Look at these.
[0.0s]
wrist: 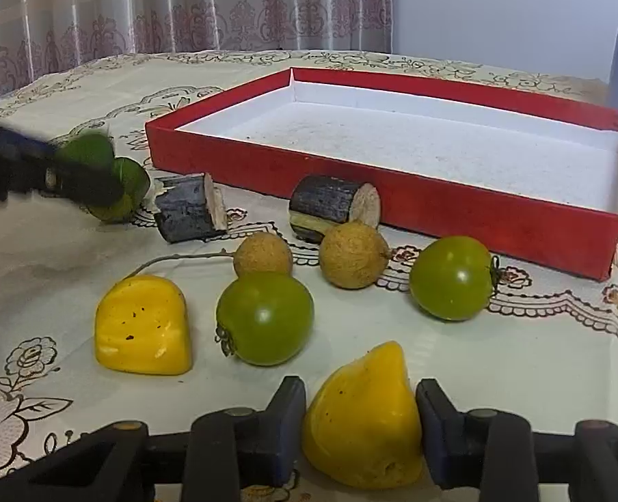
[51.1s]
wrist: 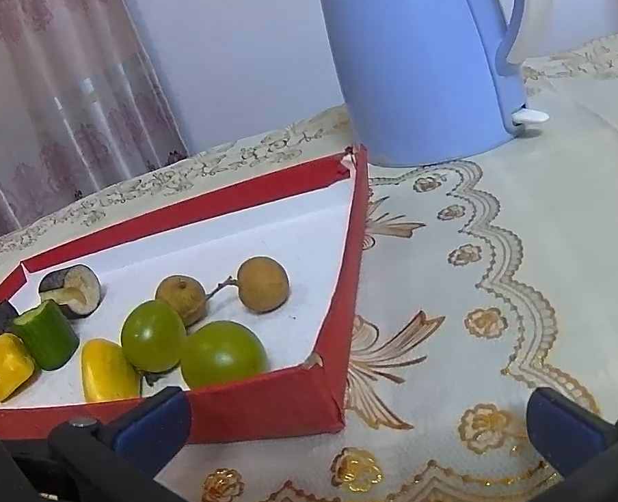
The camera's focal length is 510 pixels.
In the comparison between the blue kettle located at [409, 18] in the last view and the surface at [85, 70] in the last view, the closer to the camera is the blue kettle located at [409, 18] in the last view.
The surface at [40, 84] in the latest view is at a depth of 1099 mm.
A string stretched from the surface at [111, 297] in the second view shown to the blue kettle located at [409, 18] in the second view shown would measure 283 mm.
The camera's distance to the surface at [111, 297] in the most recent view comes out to 342 mm.
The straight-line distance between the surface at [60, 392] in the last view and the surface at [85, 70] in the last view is 1170 mm.
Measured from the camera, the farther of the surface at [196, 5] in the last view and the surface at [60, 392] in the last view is the surface at [196, 5] in the last view.
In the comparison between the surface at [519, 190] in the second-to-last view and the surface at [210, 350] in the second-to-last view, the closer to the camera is the surface at [210, 350] in the second-to-last view.
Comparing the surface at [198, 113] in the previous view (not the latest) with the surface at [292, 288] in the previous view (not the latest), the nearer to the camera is the surface at [292, 288] in the previous view (not the latest).
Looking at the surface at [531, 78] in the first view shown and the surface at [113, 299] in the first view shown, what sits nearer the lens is the surface at [113, 299] in the first view shown.
